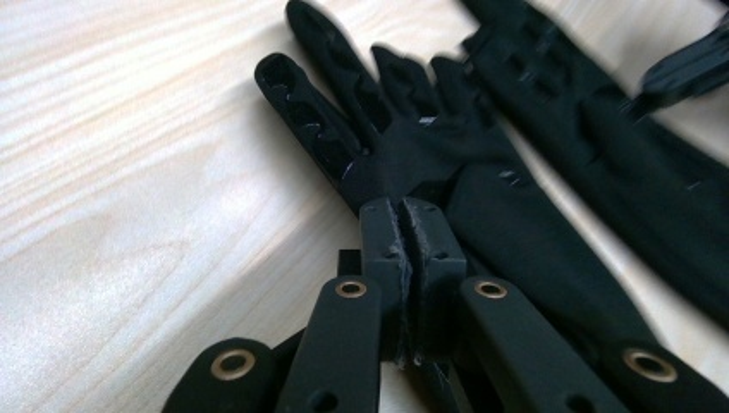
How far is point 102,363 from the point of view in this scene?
0.316 feet

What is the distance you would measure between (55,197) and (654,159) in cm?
25.0

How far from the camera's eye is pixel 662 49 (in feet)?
0.90

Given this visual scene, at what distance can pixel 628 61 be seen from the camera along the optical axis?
252 mm

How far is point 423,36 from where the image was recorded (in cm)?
19.4

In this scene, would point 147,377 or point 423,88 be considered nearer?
point 147,377

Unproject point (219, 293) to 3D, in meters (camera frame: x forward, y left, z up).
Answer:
(0.112, 0.043, -0.026)

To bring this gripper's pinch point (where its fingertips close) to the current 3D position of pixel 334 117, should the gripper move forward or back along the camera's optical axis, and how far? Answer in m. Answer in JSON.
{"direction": "forward", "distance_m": 0.024}

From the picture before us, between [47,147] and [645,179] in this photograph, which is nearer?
[47,147]

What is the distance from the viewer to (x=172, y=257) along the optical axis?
112 mm

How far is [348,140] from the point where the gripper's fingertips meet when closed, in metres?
0.04

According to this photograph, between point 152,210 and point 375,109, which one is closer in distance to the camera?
point 152,210

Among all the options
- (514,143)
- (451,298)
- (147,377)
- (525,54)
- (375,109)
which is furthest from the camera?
(525,54)

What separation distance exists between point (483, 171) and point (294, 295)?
9.4 cm

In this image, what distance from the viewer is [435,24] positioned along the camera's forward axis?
202mm

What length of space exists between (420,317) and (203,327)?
0.07 m

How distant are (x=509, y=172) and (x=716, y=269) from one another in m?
0.10

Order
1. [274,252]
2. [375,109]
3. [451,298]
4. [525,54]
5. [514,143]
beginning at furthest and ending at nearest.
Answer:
[525,54] → [514,143] → [375,109] → [274,252] → [451,298]

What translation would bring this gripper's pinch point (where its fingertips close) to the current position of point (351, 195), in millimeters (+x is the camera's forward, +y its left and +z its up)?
(9, 14, 10)

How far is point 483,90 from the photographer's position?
0.623 feet

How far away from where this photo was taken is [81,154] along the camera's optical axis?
11.7 centimetres

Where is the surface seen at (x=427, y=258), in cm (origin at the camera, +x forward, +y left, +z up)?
(7.7, -1.3, -1.1)

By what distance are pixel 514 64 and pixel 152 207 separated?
7.37 inches

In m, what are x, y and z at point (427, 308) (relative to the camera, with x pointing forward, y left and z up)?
(0.078, -0.014, -0.022)

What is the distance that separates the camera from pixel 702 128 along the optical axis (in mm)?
240

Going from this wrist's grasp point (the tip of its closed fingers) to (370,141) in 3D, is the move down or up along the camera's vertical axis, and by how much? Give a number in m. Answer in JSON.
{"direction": "up", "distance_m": 0.030}

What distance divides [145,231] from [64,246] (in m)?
0.02
